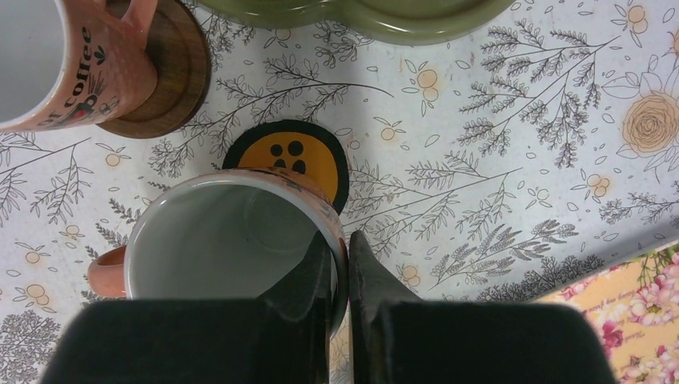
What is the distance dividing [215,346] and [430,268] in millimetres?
228

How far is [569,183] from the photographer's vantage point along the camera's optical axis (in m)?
0.237

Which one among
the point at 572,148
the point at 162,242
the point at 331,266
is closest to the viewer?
the point at 331,266

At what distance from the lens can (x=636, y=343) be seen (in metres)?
0.260

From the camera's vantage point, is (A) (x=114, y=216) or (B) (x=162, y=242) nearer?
(B) (x=162, y=242)

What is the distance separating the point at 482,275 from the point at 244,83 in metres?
0.208

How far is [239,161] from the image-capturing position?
22.3cm

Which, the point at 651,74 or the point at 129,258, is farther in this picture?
the point at 651,74

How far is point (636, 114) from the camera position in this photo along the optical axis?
9.06 inches

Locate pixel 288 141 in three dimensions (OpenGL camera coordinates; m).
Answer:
(-0.035, 0.035, -0.222)

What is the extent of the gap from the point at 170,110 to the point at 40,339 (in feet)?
0.620

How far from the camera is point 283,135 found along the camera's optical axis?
22.1cm

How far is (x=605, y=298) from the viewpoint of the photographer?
251 millimetres

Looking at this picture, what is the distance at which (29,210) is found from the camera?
0.223 metres

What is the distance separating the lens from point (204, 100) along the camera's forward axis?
0.216m

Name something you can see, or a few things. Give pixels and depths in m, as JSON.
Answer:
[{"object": "round yellow-and-black coaster", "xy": [292, 156], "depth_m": 0.223}, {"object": "pinkish ceramic mug", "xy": [209, 240], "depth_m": 0.161}]

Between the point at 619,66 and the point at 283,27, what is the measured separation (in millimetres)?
218

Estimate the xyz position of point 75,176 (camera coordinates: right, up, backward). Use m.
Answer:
(-0.172, 0.013, -0.220)
